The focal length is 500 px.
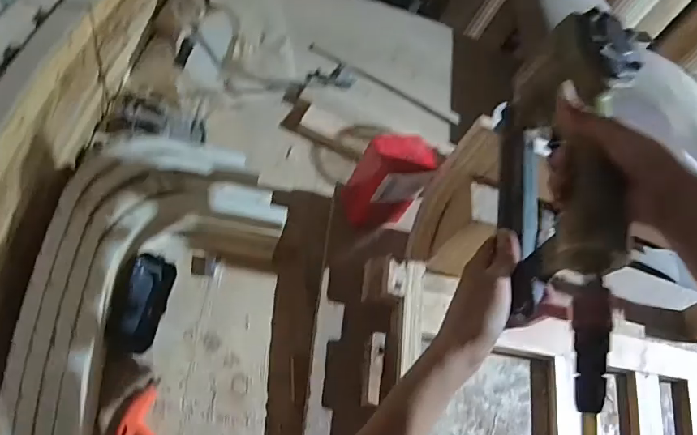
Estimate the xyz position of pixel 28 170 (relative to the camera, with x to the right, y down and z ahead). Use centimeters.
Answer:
(-33.0, -6.2, 43.6)

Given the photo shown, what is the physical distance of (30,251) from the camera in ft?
1.589

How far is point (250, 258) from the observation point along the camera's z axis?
1.898 ft

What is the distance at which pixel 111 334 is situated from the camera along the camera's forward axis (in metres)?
0.470

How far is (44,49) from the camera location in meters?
0.405

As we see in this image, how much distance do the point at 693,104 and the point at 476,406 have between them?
1.177m

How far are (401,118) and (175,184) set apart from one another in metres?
0.389

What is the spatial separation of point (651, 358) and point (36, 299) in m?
0.772

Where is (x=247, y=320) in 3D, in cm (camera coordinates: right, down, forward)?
(-11.4, 11.2, 54.2)

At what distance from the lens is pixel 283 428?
48.2 cm

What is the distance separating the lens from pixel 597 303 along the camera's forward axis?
10.50 inches

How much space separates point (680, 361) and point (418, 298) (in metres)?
0.459

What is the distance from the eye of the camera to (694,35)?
5.656ft

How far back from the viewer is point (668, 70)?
1200 mm

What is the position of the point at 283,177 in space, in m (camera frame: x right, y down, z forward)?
(-0.086, -0.054, 0.659)

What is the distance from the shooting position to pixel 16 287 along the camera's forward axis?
449 mm
